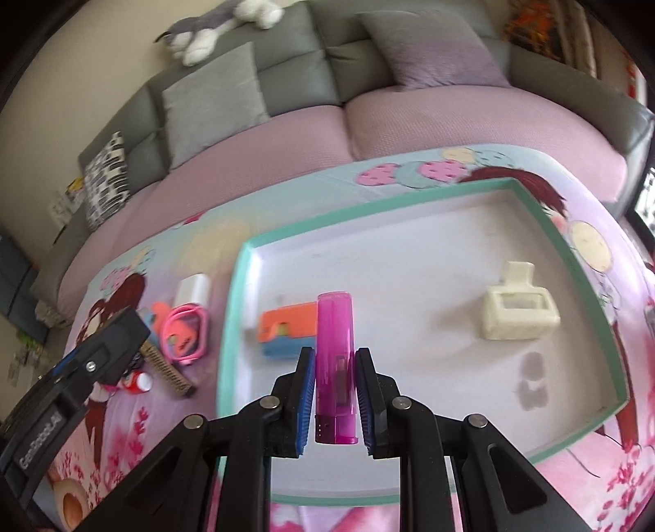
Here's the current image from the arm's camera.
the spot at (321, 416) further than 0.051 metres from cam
Yes
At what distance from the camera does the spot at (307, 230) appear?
24.3 centimetres
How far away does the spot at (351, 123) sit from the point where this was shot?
54.4 centimetres
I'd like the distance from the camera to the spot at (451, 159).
28.4 centimetres
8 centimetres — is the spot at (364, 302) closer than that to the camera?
No
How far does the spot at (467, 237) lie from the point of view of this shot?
20.5 centimetres
